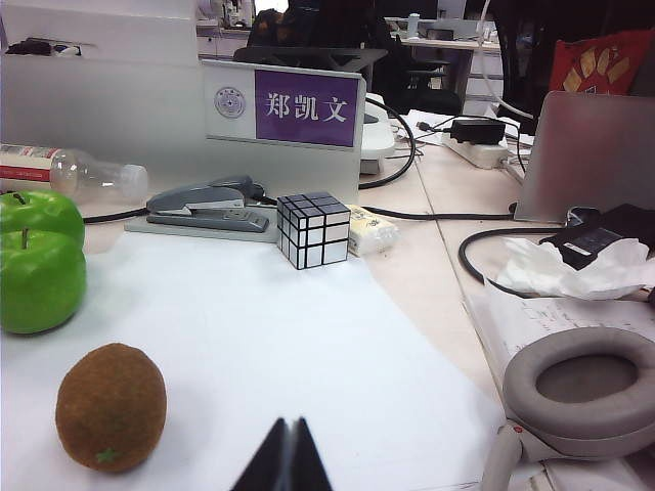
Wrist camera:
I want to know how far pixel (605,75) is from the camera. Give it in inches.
approx. 23.3 in
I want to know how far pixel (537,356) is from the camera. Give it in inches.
approx. 11.8 in
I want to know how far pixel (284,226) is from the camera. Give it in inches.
approx. 18.9 in
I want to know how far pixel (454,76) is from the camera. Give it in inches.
approx. 152.4 in
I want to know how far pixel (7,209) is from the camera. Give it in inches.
approx. 15.5 in
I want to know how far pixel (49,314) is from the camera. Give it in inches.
approx. 13.7 in
